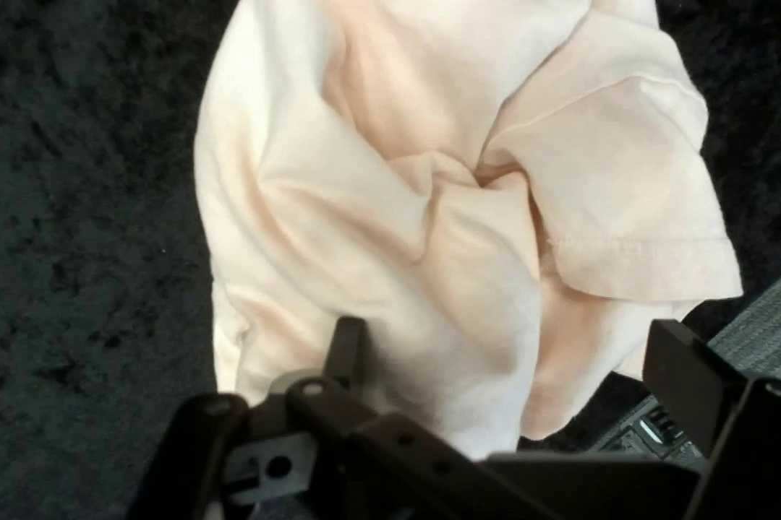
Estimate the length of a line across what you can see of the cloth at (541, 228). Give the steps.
Actual span ≈ 16.9 cm
Endpoints: (205, 228), (724, 228)
Span in the image = 724 − 205 = 519 px
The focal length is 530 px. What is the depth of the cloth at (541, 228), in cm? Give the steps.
Distance from the camera = focal length × actual span ÷ span in the image = 530 × 16.9 ÷ 519 = 17.3 cm
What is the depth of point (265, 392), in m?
0.161
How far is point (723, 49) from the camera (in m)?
0.208
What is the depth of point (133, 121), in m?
0.219
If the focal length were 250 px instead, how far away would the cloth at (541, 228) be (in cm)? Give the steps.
Distance from the camera = focal length × actual span ÷ span in the image = 250 × 16.9 ÷ 519 = 8.1 cm
